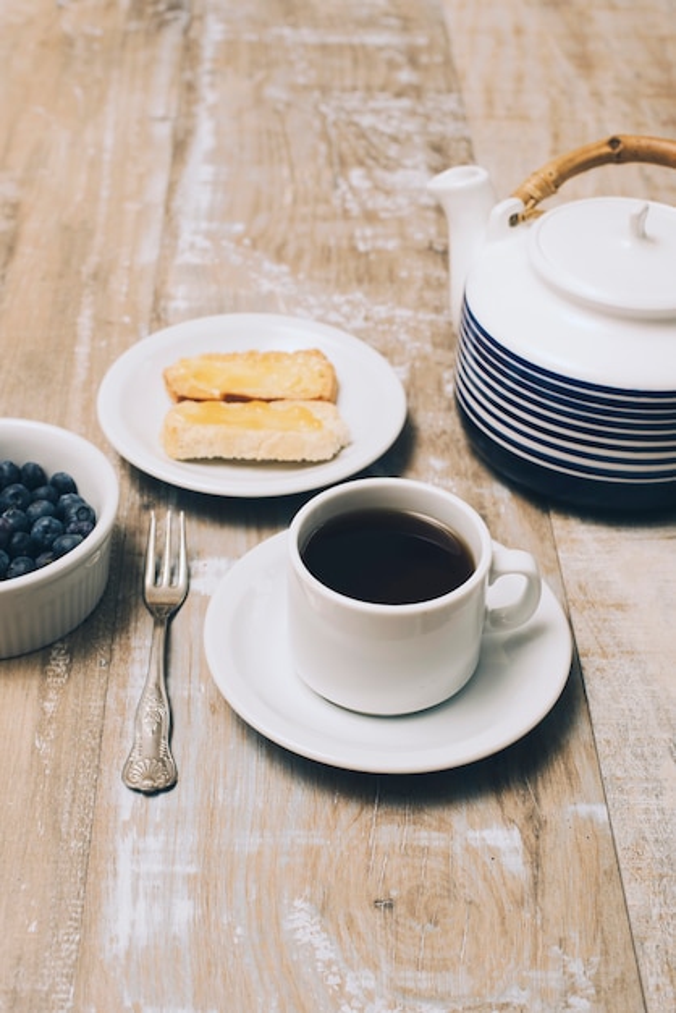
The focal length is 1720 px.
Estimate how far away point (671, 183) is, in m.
1.11
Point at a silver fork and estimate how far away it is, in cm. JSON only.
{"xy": [154, 695], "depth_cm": 72.4}
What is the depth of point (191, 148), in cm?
115.7
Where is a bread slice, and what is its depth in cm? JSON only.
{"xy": [254, 431], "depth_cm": 82.3}
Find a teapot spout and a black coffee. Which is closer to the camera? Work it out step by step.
Teapot spout: at (463, 222), depth ≈ 87.9 cm
Black coffee: at (387, 557), depth ≈ 70.8 cm
Compare the depths: 70.8 < 87.9
Closer: black coffee
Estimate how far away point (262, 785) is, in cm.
69.5
